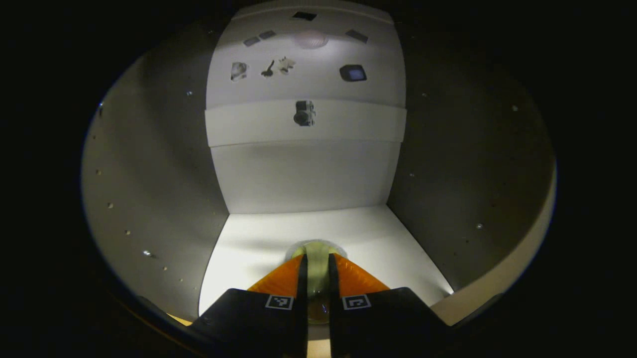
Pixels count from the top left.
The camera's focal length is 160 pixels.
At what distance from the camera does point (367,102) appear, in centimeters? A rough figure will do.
23

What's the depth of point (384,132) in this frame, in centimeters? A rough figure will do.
26

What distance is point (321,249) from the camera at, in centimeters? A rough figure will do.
15

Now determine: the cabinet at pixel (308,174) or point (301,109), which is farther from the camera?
cabinet at pixel (308,174)

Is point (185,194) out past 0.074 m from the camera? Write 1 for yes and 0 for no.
1

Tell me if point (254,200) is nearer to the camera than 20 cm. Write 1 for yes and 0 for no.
0

